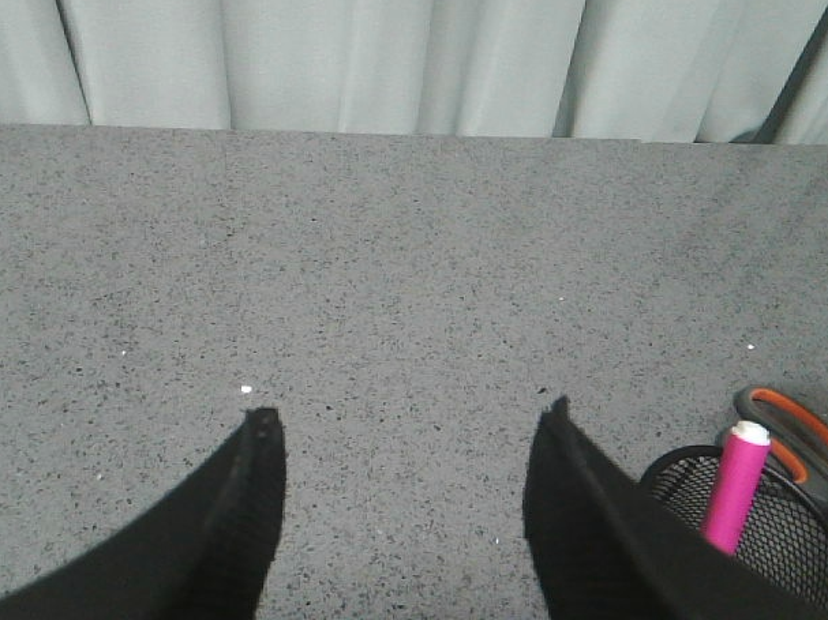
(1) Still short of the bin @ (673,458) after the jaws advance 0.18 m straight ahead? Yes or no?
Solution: no
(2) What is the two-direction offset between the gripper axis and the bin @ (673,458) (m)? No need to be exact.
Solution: right: 0.11 m, down: 0.11 m
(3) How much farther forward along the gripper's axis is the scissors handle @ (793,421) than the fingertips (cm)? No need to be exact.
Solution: 27 cm
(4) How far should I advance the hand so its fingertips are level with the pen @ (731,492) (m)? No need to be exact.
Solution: 0.13 m
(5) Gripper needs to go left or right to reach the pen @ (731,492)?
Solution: right
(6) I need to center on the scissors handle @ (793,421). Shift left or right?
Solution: right
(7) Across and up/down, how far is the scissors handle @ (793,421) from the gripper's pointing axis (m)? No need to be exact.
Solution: right: 0.25 m, down: 0.18 m
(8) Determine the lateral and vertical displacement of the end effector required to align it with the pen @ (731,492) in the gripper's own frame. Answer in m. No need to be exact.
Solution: right: 0.13 m, down: 0.11 m
